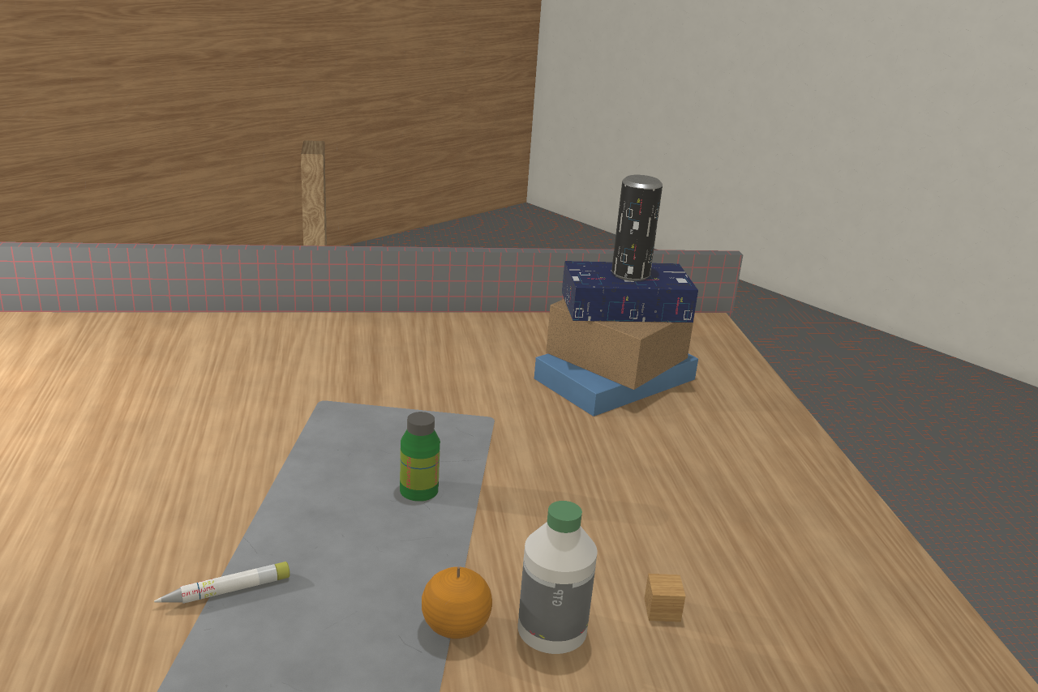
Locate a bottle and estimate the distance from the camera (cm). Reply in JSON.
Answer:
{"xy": [557, 582], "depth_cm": 83.2}

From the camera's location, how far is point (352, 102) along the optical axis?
3.950 m

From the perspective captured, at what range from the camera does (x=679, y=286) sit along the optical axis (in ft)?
4.183

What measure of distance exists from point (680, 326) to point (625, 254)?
13.2 centimetres

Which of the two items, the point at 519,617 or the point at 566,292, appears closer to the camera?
the point at 519,617

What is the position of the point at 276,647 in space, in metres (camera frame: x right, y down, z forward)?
(-0.217, 0.270, 0.850)

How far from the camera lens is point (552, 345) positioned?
133.4 centimetres

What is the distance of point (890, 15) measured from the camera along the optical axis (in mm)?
3400

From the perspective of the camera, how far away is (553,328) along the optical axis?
132.4 cm

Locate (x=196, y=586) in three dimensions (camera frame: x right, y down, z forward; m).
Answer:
(-0.302, 0.226, 0.892)

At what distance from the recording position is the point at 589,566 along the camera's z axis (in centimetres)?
83.9

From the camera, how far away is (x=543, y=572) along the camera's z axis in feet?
2.730

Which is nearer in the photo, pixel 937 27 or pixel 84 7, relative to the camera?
pixel 84 7

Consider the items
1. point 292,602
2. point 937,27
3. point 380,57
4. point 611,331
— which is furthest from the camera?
point 380,57

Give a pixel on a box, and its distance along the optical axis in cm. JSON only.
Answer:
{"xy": [618, 346], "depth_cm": 125.9}

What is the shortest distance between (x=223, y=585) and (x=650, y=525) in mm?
454

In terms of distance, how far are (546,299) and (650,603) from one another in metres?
0.724

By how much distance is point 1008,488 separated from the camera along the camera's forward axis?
2766 mm

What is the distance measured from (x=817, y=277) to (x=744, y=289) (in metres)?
0.308
